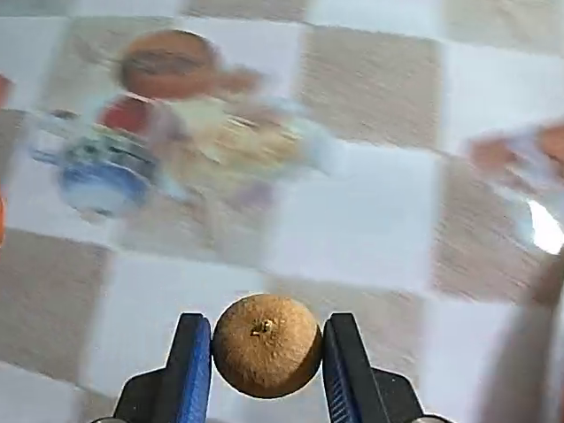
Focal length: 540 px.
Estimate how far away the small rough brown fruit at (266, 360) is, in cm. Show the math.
Real size ≈ 2.3 cm
Opposite edges: (266, 295), (266, 397)
Apparent size = 397 − 295 = 102 px
Depth = focal length × real size / apparent size = 540 × 2.3 / 102 = 12.2 cm
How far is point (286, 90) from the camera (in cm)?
24.7
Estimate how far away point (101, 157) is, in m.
0.247
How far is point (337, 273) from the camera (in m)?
0.214
